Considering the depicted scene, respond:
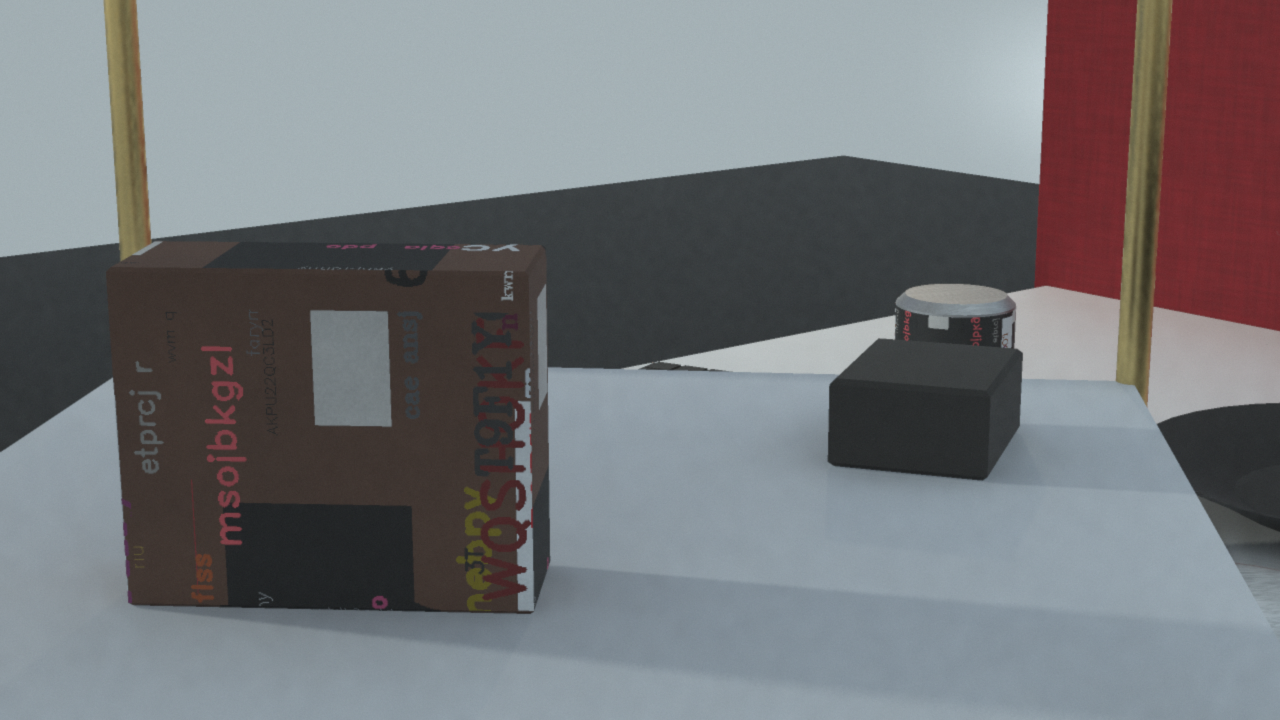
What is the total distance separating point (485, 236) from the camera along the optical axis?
5639 millimetres

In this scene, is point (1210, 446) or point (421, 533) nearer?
point (421, 533)

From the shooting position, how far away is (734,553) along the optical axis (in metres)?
0.424

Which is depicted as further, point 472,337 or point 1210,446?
point 1210,446

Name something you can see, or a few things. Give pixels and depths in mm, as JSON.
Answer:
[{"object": "box", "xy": [333, 425], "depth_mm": 381}]

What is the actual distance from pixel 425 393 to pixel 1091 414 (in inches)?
8.96

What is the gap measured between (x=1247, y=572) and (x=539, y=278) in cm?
55.5

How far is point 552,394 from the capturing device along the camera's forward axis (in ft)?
1.828

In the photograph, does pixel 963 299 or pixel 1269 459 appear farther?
pixel 1269 459

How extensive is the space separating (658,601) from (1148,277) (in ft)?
0.748

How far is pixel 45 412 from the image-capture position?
148.00 inches

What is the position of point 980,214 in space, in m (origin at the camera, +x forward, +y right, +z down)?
(6.001, 1.047, -0.447)

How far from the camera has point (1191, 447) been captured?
1.056m

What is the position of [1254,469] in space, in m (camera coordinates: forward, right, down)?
(1.053, 0.331, 0.059)

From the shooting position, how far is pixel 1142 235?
55.6 centimetres

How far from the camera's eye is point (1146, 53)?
544 mm

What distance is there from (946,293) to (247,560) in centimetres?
53.1

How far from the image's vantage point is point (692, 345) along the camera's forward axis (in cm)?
429.7
